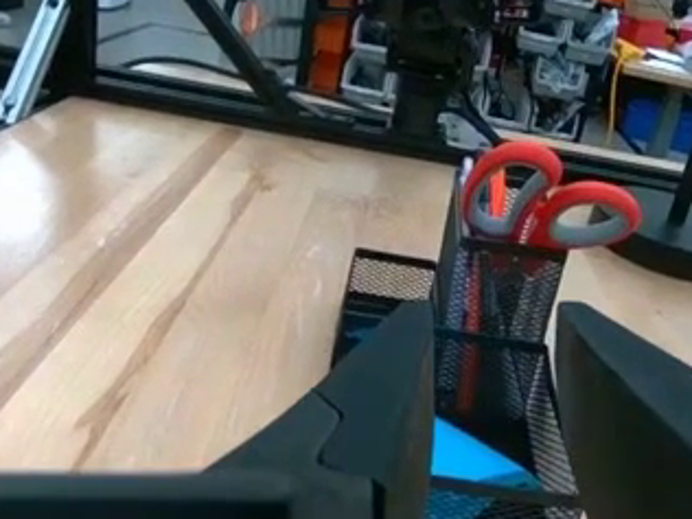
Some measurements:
> What would a ruler say the red-handled scissors at column 541, row 202 is, lengthwise?
roughly 0.083 m
> I want to know how far the red-handled scissors at column 541, row 202 is from the camera.
roughly 0.308 m
